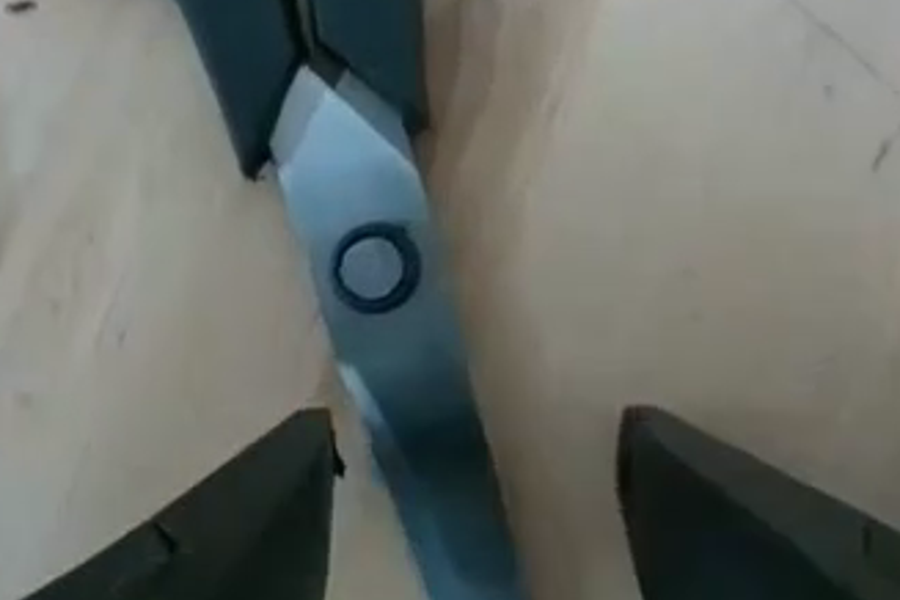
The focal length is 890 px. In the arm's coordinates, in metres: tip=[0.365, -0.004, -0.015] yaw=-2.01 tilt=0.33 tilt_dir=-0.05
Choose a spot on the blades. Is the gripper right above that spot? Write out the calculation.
Blades: pixel (436, 430)
Going straight down, the gripper lands at: (483, 441)
Offset right in the picture ≈ -0.005 m
Offset up in the picture ≈ 0.002 m
Picture right, in the arm's axes = (cos(yaw), sin(yaw)) = (cos(-2.01), sin(-2.01)) = (-0.425, -0.905)
Picture up, in the arm's axes = (-sin(yaw), cos(yaw)) = (0.905, -0.425)
Move = offset right × picture right + offset up × picture up = -0.005 × (-0.425, -0.905) + 0.002 × (0.905, -0.425) = (0.004, 0.004) m
Target = tip + move = (0.365, -0.004) + (0.004, 0.004) = (0.369, 0.000) m
Length of the move = √(0.004² + 0.004²) = 0.006 m
Lined up (within 0.02 m)? 0.006 < 0.02, so yes
